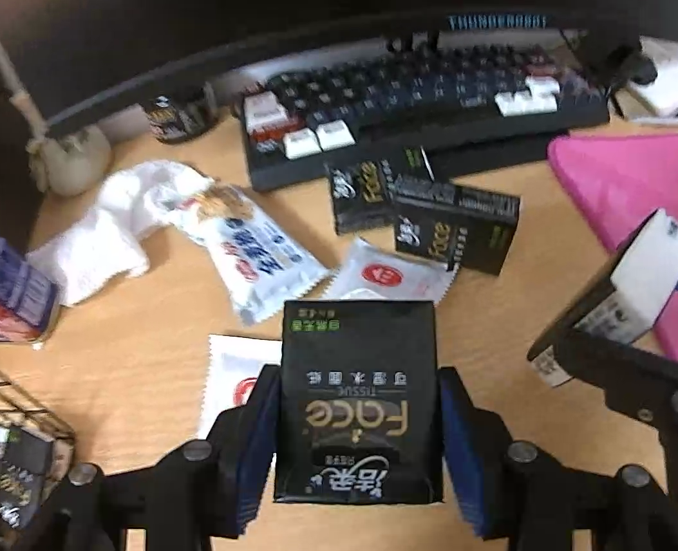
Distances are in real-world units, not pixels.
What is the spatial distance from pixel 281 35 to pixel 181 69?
55 mm

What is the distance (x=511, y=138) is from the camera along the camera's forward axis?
27.1 centimetres

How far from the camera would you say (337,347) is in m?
0.117

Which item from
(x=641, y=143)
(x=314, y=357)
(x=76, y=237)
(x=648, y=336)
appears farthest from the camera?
(x=641, y=143)

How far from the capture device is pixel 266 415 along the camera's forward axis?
9.9cm

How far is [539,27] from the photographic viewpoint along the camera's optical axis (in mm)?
192

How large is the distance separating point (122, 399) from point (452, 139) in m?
0.271

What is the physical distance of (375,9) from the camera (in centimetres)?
17.3

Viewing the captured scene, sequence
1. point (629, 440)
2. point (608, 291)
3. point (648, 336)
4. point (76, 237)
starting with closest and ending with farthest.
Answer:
point (608, 291) → point (629, 440) → point (648, 336) → point (76, 237)

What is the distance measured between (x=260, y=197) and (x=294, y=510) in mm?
195

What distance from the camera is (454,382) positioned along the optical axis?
4.32 inches

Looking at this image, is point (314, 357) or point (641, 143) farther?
point (641, 143)

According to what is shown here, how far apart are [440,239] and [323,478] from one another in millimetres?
136

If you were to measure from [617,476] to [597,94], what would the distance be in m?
0.337

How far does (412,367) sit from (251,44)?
0.172 meters

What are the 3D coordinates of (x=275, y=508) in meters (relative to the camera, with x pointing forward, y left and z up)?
(0.156, 0.030, -0.105)

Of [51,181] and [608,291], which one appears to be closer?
[608,291]

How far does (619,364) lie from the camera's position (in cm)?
8.8

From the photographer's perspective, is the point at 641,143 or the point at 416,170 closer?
the point at 416,170

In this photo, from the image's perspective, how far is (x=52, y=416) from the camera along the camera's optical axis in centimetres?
18.3

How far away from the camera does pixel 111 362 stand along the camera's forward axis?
205mm

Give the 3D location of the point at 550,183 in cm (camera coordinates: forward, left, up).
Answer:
(24.5, -14.9, 6.5)

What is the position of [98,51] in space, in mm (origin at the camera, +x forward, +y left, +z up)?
(149, 123, 112)
